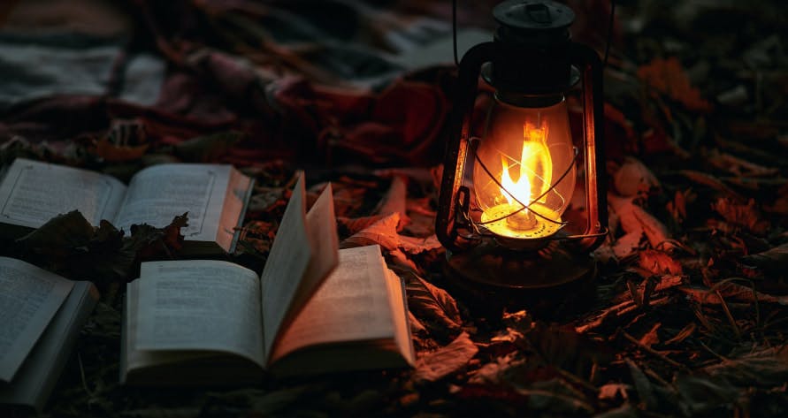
**What's the range from the camera to the second open book at pixel [269, 310]?**
In camera coordinates, the second open book at pixel [269, 310] has a depth of 1.011 metres.

**If I'm looking through this camera, how far away is the wire cage around glass at pixel [523, 170]?**
From the lens, the wire cage around glass at pixel [523, 170] is about 1.082 metres away.

**From the camera, how far is the lantern base?**
The estimated depth of the lantern base from the camera is 1.089 metres.

**Does the surface at [676, 252] appear closer to the camera than the book page at pixel [285, 264] in this picture? (yes/no)**
no

**Between the book page at pixel [285, 264] and the surface at [676, 252], what's the distance?**
The book page at pixel [285, 264] and the surface at [676, 252] sit about 0.418 metres from each other.

**What's the distance between the lantern base at pixel [522, 278] and the wire cage around glass at pixel [523, 170]?**
The 3D distance between the lantern base at pixel [522, 278] and the wire cage around glass at pixel [523, 170] comes to 0.096 metres.

**Any idea how far the lantern flame at pixel [529, 169] is from the second open book at pixel [269, 310]?**
The direct distance between the lantern flame at pixel [529, 169] and the second open book at pixel [269, 310] works out to 0.260 metres.

